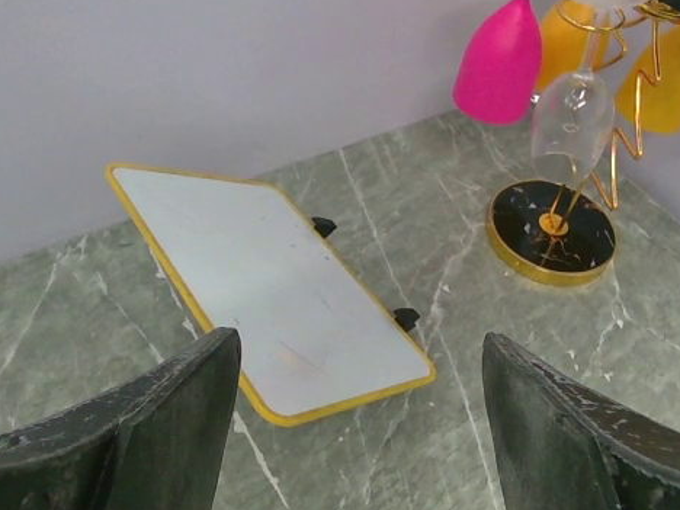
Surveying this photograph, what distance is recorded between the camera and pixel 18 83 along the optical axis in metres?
0.50

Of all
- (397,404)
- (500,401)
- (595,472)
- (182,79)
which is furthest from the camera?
(182,79)

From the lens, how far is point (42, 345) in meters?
0.55

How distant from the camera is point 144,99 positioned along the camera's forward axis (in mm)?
569

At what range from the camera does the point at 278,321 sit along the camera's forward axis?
0.46m

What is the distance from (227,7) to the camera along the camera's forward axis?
21.59 inches

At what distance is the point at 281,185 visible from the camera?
2.323 ft

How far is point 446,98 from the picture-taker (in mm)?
804

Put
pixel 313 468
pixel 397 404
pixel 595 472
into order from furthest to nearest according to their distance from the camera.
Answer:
pixel 397 404 > pixel 313 468 > pixel 595 472

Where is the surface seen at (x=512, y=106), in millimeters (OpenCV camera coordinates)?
(172, -148, 565)

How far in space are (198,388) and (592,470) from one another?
0.259 feet

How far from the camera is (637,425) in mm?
89

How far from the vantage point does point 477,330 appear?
0.59m

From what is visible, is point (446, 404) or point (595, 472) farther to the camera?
point (446, 404)

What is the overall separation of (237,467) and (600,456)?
1.473ft

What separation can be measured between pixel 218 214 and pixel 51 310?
19.7cm

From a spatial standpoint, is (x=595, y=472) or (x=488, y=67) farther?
(x=488, y=67)

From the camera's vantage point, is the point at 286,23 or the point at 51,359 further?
the point at 286,23

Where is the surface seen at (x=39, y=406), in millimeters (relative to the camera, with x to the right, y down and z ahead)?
(-266, 134, 508)

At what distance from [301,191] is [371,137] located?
142 millimetres

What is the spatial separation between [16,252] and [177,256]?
0.853 feet

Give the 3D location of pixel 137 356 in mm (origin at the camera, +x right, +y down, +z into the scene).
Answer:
(-192, 97, 546)

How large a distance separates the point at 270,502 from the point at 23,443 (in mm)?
427
